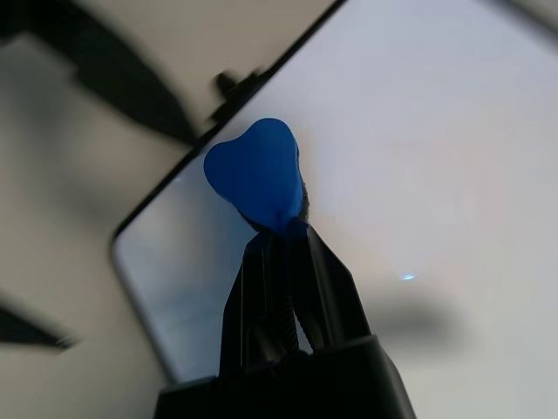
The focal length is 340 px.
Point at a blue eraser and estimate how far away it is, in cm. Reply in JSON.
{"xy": [254, 170], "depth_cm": 13.1}
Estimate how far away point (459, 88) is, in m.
0.16
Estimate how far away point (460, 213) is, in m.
0.16
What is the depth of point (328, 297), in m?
0.09
